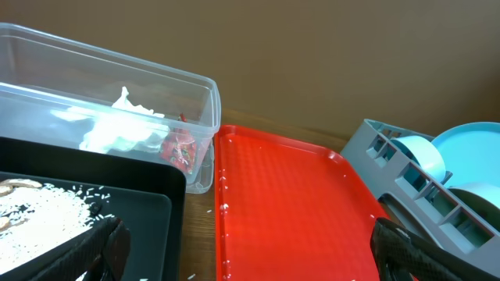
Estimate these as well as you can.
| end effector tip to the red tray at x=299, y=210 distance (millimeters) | 307 |
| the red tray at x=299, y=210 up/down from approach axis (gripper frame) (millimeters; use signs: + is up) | -191 |
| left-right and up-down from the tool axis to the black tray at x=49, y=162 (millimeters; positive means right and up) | -223, -71 |
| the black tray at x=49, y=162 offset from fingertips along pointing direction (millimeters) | 168 |
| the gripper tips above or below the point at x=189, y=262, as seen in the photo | above |
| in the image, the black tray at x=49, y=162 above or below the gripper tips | above |
